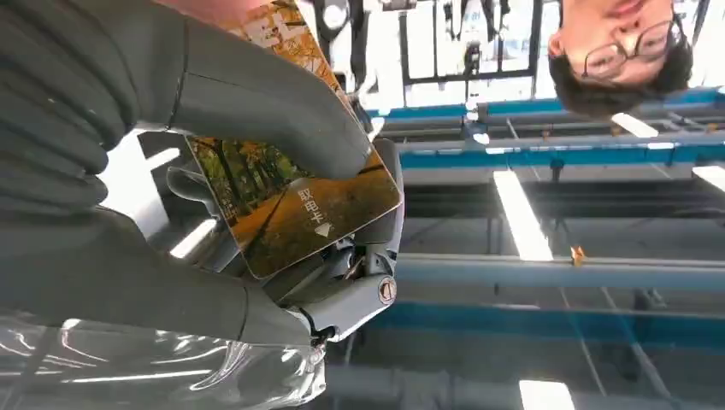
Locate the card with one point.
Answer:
[291, 201]

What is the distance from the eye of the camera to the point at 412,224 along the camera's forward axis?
12.002 ft
